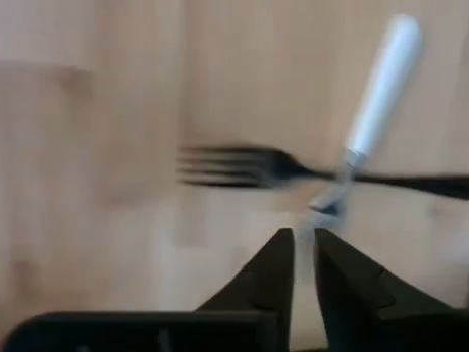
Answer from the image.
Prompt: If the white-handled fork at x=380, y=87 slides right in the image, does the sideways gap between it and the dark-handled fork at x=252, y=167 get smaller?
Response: no

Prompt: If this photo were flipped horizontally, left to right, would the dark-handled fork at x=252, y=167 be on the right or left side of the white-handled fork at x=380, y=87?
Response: right

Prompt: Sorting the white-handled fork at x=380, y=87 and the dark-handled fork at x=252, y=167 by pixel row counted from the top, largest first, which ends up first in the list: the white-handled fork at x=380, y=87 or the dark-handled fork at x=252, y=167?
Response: the dark-handled fork

